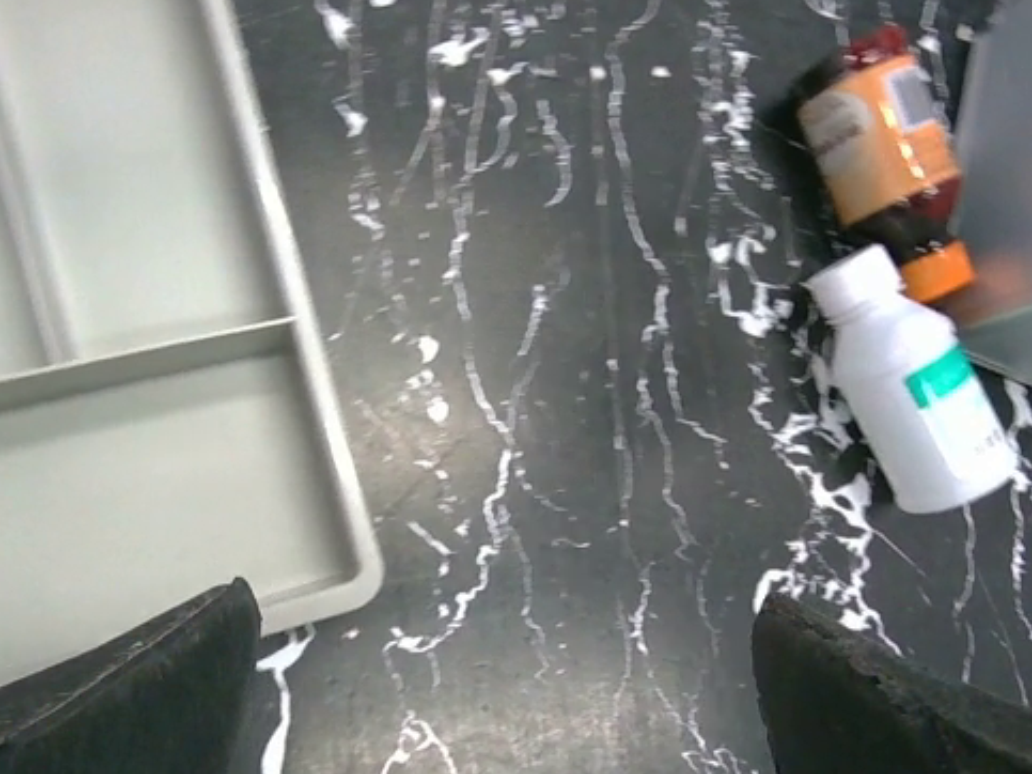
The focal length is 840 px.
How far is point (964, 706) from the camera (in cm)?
9.2
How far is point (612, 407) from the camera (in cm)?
31.2
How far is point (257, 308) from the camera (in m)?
0.276
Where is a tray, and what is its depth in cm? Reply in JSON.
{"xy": [90, 420], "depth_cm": 26.1}
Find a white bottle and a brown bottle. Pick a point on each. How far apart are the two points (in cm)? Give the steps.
White bottle: pixel (902, 373), depth ~ 30.6 cm
Brown bottle: pixel (879, 142), depth ~ 30.6 cm
Offset in the image plane ~ 8.6 cm
Depth offset = 30.6 - 30.6 = 0.0 cm
Total distance = sqrt(offset in the image plane**2 + depth offset**2) = sqrt(8.6**2 + 0.0**2) = 8.6 cm
